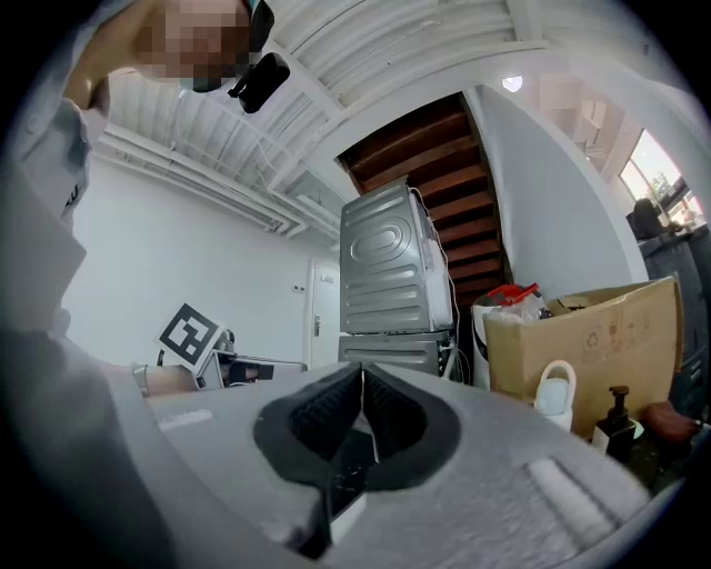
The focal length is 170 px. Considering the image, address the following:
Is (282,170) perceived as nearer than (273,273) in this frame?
Yes

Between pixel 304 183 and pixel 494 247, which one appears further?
pixel 304 183

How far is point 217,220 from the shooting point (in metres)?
1.605

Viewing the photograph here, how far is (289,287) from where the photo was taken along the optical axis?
7.569 ft

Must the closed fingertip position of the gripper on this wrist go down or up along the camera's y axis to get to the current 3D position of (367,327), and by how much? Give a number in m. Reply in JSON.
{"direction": "down", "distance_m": 0.179}

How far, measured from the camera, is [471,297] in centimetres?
211.2

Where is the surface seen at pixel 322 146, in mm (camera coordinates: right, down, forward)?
(-327, -1172, 1246)

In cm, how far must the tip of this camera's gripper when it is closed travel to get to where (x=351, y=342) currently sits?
75.9

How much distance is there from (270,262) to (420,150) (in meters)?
2.203

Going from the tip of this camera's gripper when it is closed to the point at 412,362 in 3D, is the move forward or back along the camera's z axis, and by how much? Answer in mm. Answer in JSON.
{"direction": "forward", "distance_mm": 513}

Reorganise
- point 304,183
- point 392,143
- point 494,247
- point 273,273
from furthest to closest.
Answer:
point 273,273, point 304,183, point 494,247, point 392,143

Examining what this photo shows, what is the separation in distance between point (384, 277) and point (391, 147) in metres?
1.312

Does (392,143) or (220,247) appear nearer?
(392,143)

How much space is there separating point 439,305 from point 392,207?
21.98 inches

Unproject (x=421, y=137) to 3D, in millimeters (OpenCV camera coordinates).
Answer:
(545, -1249, 1178)

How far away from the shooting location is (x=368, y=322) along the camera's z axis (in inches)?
30.92

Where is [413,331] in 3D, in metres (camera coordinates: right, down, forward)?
(0.221, 0.217, 0.653)

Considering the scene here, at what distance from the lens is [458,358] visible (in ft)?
2.310

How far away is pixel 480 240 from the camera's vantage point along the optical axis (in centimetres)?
170.5

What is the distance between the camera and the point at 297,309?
91.63 inches

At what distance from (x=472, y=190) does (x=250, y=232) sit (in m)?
2.646

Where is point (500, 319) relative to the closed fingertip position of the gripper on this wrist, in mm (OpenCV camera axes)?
(443, 74, 319)

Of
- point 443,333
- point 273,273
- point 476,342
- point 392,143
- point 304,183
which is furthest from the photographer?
point 273,273

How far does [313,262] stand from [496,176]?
2.670 m

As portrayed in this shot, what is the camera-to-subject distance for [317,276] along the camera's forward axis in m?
2.759

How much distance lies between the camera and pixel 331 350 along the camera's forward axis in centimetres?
263.9

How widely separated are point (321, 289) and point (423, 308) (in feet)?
7.545
